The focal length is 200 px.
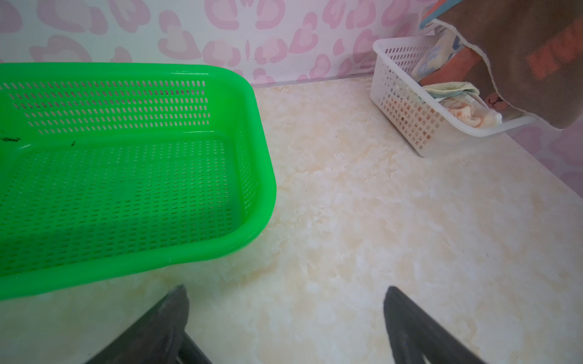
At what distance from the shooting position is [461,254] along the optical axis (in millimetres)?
309

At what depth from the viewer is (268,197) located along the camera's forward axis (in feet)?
0.674

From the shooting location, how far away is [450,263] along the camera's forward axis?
0.300 m

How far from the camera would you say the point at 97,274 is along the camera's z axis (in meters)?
0.152

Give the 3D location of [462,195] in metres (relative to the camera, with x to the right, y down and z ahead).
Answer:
(0.327, 0.024, 0.373)

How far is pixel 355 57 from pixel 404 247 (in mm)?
458

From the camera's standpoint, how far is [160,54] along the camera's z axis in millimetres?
373

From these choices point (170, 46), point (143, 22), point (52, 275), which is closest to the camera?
point (52, 275)

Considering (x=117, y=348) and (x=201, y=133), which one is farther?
(x=201, y=133)

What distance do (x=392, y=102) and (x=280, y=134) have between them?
243mm

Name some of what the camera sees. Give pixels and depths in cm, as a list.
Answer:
- green basket (262,176): 21.9 cm
- hanging towel (520,63): 31.7 cm

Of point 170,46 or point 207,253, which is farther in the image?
point 170,46

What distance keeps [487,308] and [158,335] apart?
1.282 feet

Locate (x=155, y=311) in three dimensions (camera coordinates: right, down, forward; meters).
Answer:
(-0.048, 0.046, 0.076)

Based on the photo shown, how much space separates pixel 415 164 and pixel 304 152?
0.222 m

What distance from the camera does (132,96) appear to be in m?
0.293

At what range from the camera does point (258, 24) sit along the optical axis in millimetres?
395

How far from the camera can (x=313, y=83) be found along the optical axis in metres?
0.494
